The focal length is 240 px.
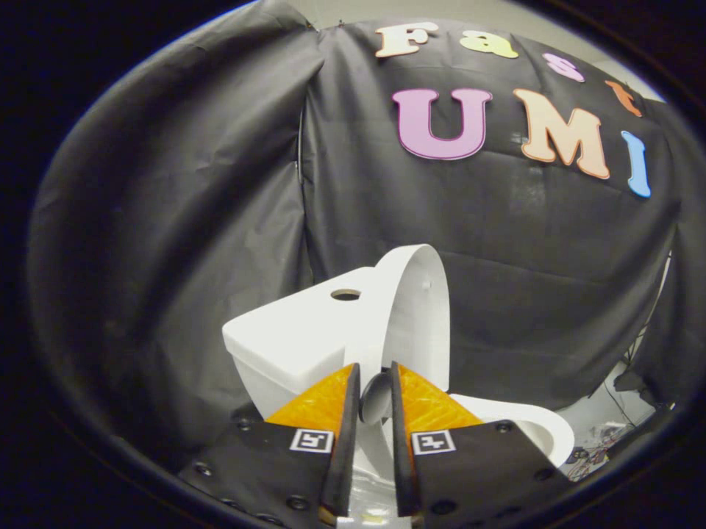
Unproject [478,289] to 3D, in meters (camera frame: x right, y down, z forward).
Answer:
(0.372, 0.083, 0.647)

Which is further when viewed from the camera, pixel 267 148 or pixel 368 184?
pixel 368 184

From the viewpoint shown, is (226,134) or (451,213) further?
(451,213)

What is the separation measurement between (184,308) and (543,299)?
97.1cm

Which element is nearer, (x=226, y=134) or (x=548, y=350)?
(x=226, y=134)

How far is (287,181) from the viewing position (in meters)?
0.610

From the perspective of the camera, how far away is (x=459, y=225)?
62.9 centimetres

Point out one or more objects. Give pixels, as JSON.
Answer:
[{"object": "tank", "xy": [292, 338]}]

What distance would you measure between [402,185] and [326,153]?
10.46 inches

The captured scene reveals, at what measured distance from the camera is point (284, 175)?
1.990 ft

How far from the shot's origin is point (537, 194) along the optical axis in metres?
0.498

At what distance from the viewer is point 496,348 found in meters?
0.660

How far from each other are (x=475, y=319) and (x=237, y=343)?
0.703 m

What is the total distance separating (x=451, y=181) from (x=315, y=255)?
46.4cm

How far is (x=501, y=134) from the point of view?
48.4 cm

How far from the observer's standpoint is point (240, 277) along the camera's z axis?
0.530m

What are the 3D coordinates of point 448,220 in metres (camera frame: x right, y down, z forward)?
(0.268, -0.149, 0.639)

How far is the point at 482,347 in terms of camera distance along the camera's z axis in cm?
68.1
